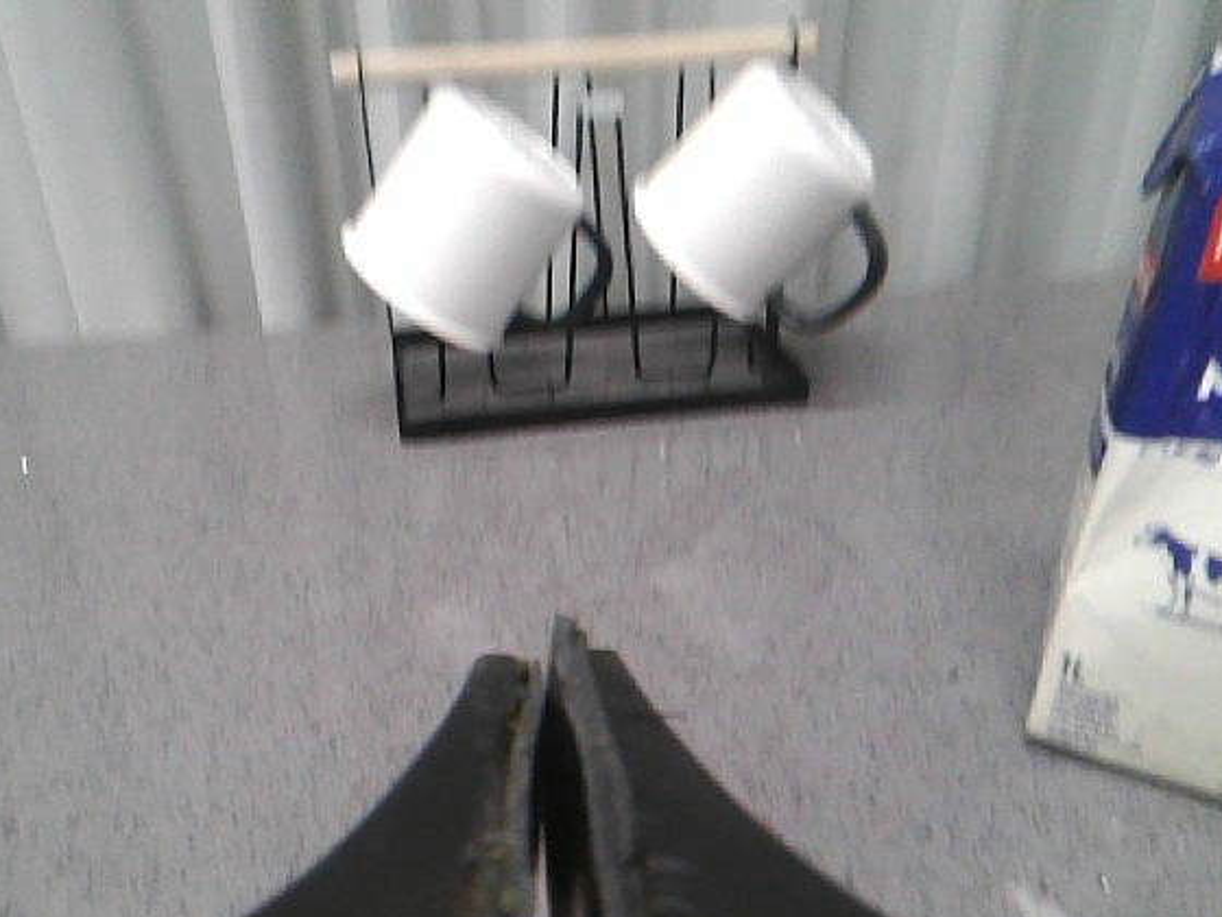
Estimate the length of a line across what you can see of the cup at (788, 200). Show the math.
Real span ≈ 11.3 cm
Edge pixels: (700, 295), (854, 131)
Span in pixels = √((854 - 700)² + (295 - 131)²) = 225 px
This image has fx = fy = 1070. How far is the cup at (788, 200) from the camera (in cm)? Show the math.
Distance = focal length × real span / span in pixels = 1070 × 11.3 / 225 = 53.7 cm
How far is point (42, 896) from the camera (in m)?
0.320
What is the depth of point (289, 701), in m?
0.391
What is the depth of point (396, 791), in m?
0.086
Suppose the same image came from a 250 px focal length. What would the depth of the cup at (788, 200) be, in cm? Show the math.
Distance = focal length × real span / span in pixels = 250 × 11.3 / 225 = 12.6 cm
